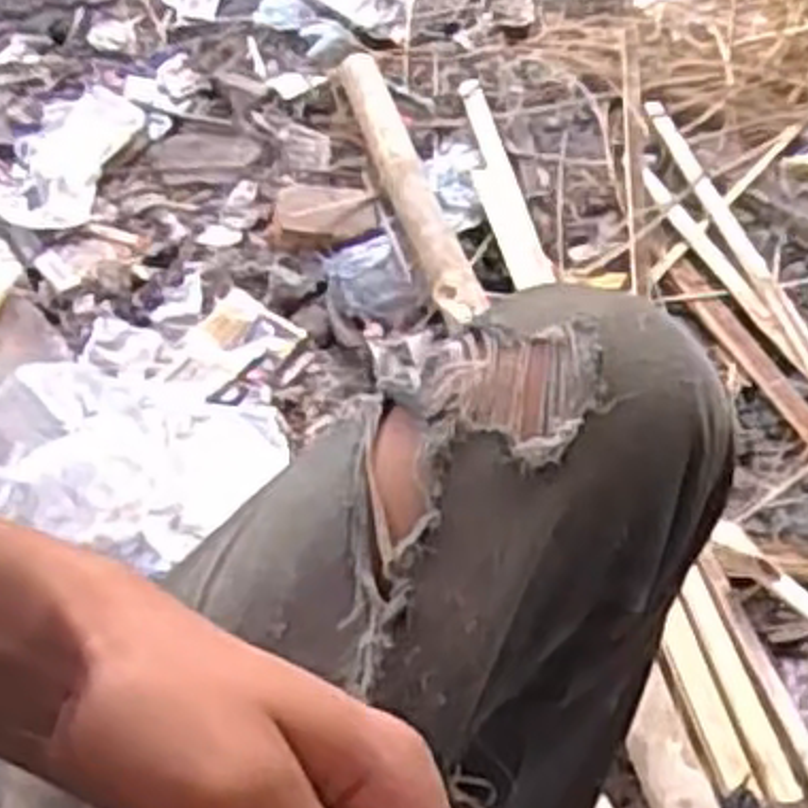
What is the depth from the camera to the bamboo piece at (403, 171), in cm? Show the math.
Opposite edges: (344, 58), (468, 321)
True span across the line of sight ~ 28.5 cm
Span in the image = sqrt((468 - 344)**2 + (321 - 58)**2) = 291 px
Focal length ~ 1300 px
Distance from the camera = focal length * true span / span in the image = 1300 * 28.5 / 291 = 127.3 cm
